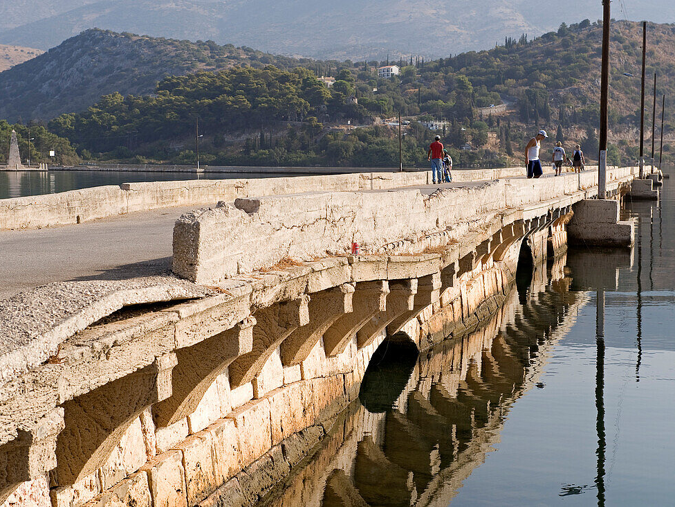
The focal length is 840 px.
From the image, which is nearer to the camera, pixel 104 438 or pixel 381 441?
pixel 104 438

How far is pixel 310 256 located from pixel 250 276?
1.29m

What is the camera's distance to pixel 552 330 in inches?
722

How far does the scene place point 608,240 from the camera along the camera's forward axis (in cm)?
3016

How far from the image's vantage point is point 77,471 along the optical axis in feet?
18.4

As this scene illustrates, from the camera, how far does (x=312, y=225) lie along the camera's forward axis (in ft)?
26.2

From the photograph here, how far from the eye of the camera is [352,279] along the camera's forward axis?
8367 mm

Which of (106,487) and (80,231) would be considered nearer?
(106,487)

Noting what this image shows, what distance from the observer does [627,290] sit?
23.1 meters

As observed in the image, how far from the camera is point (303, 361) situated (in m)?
9.45

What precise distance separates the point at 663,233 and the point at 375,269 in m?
31.9

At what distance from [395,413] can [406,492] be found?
2.83m

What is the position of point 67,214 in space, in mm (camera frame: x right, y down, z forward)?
(-4007, -580, 12537)

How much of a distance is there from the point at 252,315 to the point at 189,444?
1212 mm

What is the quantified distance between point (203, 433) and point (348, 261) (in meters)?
2.16

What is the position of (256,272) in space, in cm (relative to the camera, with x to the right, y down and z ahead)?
(-67, 16, 699)

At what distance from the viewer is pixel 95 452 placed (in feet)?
18.4

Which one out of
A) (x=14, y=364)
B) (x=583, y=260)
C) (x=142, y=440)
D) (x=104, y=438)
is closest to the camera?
(x=14, y=364)

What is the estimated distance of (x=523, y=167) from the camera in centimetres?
4138

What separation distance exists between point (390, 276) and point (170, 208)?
7.01 meters

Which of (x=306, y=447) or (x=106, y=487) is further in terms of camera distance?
(x=306, y=447)

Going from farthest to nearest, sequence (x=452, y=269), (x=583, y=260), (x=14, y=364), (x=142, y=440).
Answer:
1. (x=583, y=260)
2. (x=452, y=269)
3. (x=142, y=440)
4. (x=14, y=364)

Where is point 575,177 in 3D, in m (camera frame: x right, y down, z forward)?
(8.14, -2.59, 28.82)
